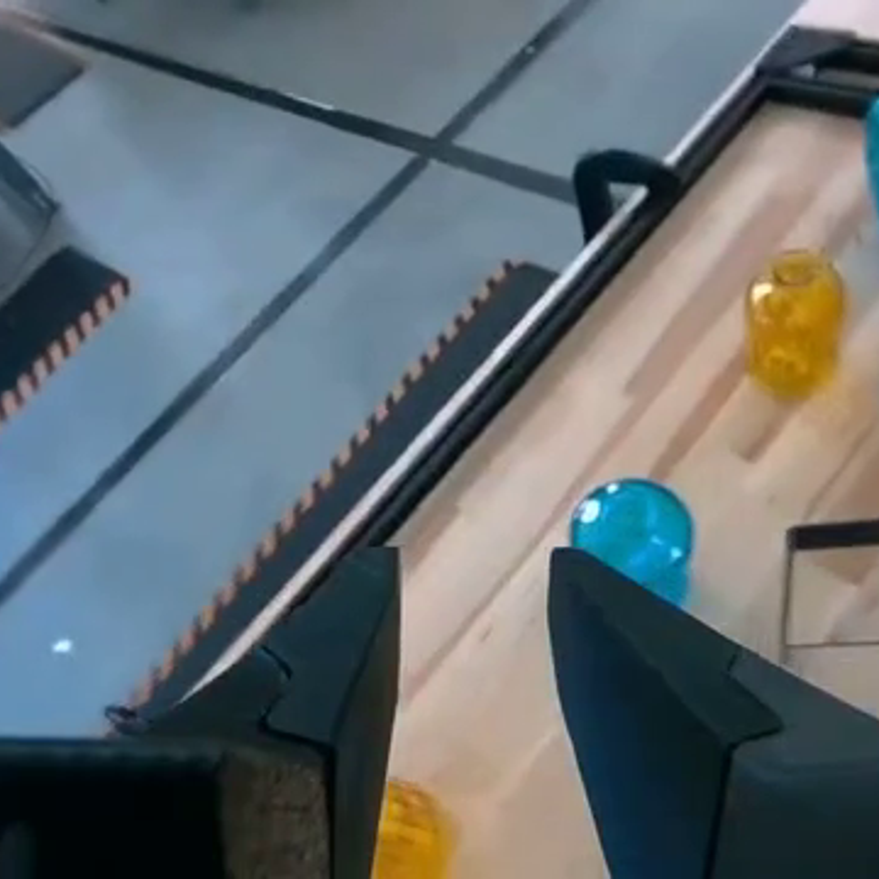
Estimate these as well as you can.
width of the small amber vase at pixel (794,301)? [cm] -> 5.8 centimetres
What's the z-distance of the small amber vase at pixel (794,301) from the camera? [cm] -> 49.2 centimetres
